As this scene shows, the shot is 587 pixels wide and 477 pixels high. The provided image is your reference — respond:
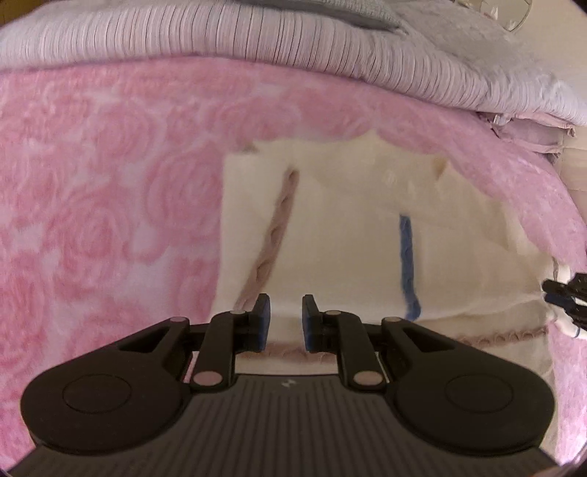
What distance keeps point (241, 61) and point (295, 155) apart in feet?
0.879

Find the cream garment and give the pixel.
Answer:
(349, 235)

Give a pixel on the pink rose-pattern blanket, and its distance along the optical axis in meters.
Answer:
(102, 205), 0.232 meters

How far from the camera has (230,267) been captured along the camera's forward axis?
21.5cm

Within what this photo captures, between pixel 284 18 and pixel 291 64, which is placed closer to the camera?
pixel 284 18

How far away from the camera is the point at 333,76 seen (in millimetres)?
460

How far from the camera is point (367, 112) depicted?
0.417 m

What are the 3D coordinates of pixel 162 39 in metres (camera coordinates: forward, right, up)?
(0.361, -0.228, 0.350)

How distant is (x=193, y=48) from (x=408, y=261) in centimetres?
48.9

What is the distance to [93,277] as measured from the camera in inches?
7.63

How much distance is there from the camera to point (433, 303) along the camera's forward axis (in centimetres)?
24.1

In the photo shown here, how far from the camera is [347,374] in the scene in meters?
0.062

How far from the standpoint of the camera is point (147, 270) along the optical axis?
0.211 metres

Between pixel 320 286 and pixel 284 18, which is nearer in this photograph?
pixel 320 286

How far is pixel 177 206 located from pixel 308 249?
13.3 centimetres

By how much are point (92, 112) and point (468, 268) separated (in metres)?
0.561

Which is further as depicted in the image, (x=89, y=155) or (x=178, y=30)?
(x=178, y=30)

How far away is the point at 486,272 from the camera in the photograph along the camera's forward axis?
0.281m

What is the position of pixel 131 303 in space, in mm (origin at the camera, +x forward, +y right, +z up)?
(192, -129, -58)
